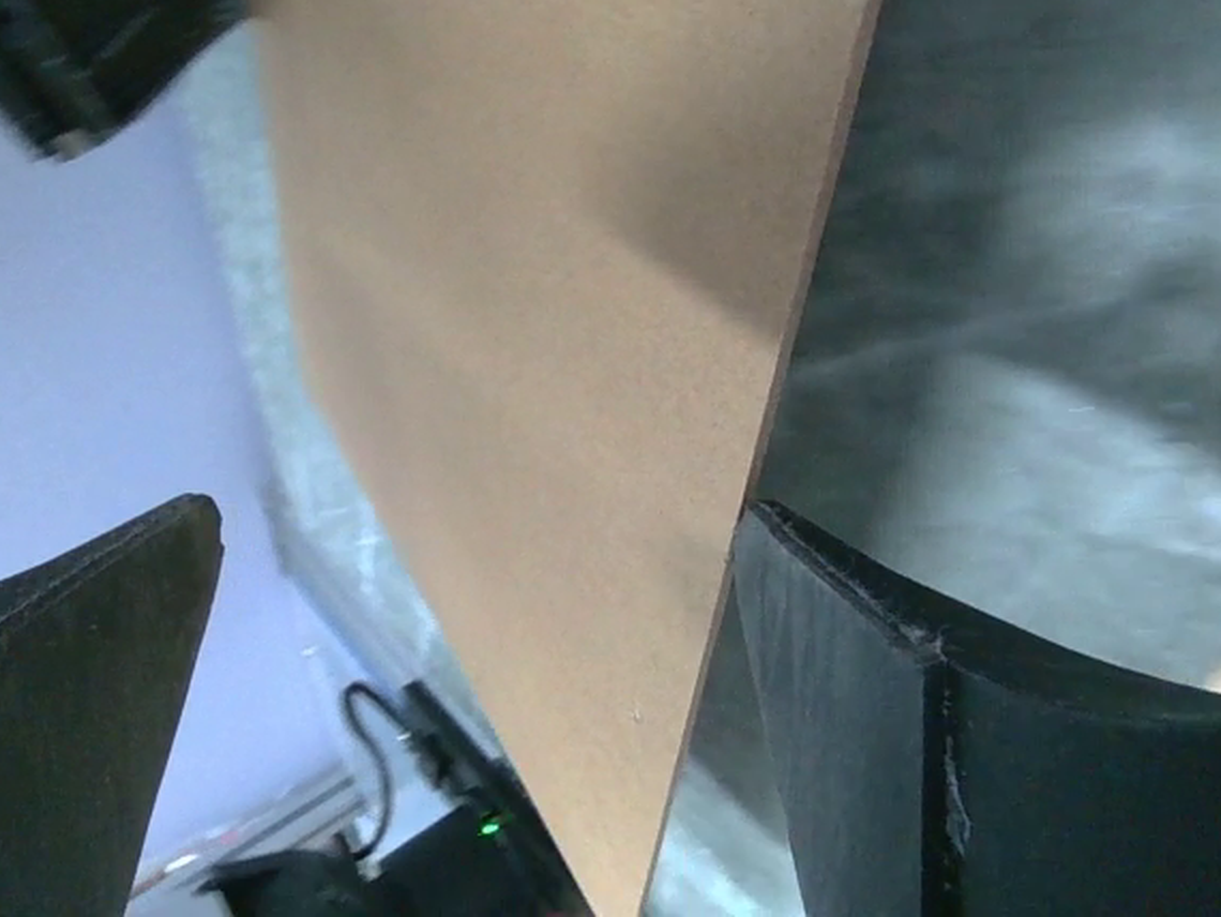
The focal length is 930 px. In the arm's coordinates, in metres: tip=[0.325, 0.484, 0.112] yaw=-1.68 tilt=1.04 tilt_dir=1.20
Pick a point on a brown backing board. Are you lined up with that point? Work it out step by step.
Brown backing board: pixel (560, 58)
Going straight down, the gripper lands at: (704, 420)
Gap right in the picture ≈ -0.059 m
Gap up in the picture ≈ 0.049 m
Picture right, in the arm's axes = (cos(yaw), sin(yaw)) = (cos(-1.68), sin(-1.68)) = (-0.109, -0.994)
Picture up, in the arm's axes = (-sin(yaw), cos(yaw)) = (0.994, -0.109)
Move = gap right · picture right + gap up · picture up = -0.059 · (-0.109, -0.994) + 0.049 · (0.994, -0.109) = (0.055, 0.053) m
Goal = tip + move = (0.325, 0.484) + (0.055, 0.053) = (0.380, 0.537) m
Length of the move = √(0.055² + 0.053²) = 0.076 m
Lined up (within 0.02 m)? 0.076 ≥ 0.02, so no
